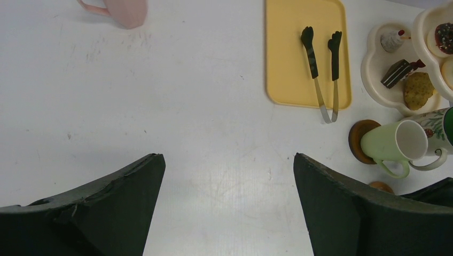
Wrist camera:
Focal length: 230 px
The pale green mug at x=393, y=142 is approximately 11.7 cm in width.
The patterned mug at x=435, y=121 is at a depth of 49.2 cm.
Of the round brown coaster at x=364, y=125 and the pale green mug at x=393, y=142, the one sitting further away is the round brown coaster.
